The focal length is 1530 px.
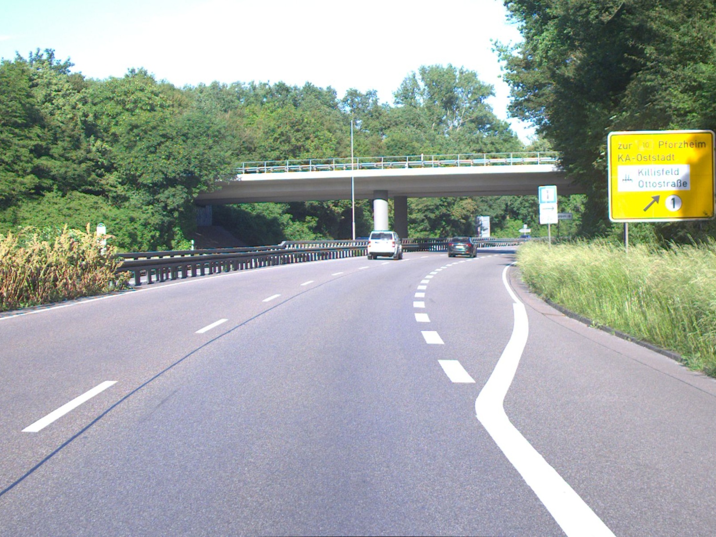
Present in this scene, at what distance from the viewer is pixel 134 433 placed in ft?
36.0

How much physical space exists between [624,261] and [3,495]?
69.7 feet

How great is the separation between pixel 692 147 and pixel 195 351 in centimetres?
2143

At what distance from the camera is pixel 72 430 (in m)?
10.9

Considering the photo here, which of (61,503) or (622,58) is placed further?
(622,58)

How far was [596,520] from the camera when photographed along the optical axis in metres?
8.02

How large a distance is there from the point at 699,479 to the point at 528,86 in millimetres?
71337

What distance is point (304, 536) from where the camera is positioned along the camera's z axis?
24.4 ft

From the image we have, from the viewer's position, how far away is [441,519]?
26.0 ft

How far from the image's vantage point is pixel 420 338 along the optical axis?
68.6 feet

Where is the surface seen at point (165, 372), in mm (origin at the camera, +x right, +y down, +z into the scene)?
(-1901, 1018, 15169)

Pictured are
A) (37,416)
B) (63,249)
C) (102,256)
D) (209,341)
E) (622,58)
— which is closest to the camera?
(37,416)

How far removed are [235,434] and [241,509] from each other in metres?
2.80

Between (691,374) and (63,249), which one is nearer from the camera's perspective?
(691,374)

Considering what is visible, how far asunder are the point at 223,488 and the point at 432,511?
1.34 meters

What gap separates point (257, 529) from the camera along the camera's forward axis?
300 inches

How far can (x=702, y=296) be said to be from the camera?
2017 centimetres

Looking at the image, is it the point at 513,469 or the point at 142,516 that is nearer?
the point at 142,516

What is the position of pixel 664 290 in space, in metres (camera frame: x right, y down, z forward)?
(4.62, 0.33, 23.13)

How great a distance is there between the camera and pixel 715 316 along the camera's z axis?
19309 millimetres

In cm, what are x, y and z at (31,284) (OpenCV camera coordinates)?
(-615, 31, 2897)

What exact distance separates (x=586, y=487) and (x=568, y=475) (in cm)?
48

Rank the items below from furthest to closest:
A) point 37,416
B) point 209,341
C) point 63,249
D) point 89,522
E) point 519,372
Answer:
point 63,249 > point 209,341 > point 519,372 > point 37,416 > point 89,522
